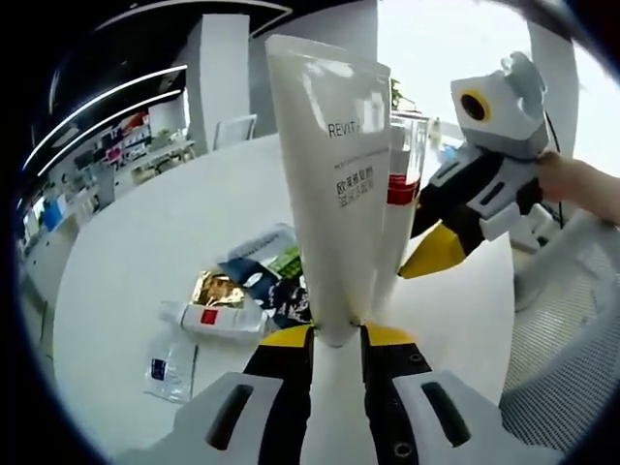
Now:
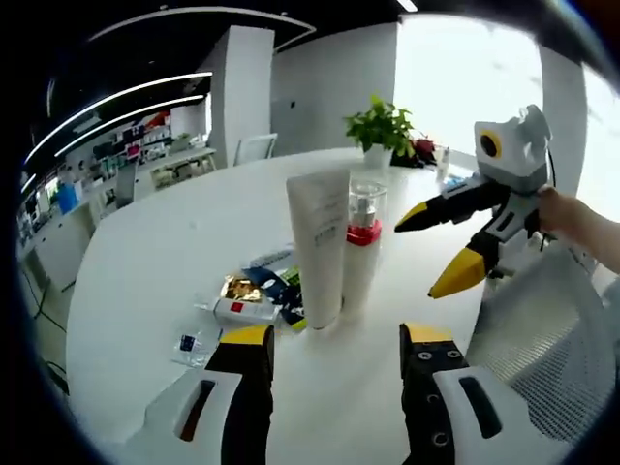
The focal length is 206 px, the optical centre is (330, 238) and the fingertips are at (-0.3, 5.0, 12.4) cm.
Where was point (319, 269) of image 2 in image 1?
[341, 244]
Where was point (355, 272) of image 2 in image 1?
[386, 247]
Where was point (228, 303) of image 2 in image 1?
[198, 311]
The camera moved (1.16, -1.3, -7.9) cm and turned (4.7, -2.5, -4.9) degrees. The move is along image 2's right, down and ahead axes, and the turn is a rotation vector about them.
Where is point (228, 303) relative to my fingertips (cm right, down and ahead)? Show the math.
Match in image 1: (198, 311)
Lens distortion: too large to triangulate
Depth ≈ 22.3 cm
Right of the camera ≈ -12.6 cm
Down from the camera ≈ 8.0 cm
Offset = (right, down, depth) - fingertips = (-12.6, 8.0, 22.3) - (-0.3, 5.0, 12.4) = (-12.3, 3.0, 9.9) cm
Between the fingers? no
